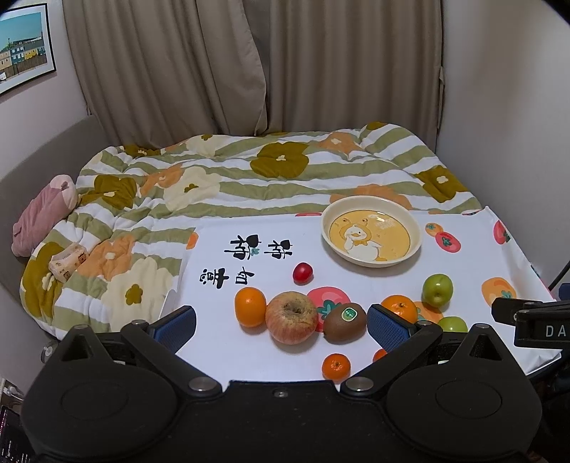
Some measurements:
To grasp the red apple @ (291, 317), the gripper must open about 7.0 centimeters.
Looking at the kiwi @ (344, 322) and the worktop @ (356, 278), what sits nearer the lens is the kiwi.
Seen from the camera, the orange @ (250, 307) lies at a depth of 35.8 centimeters.
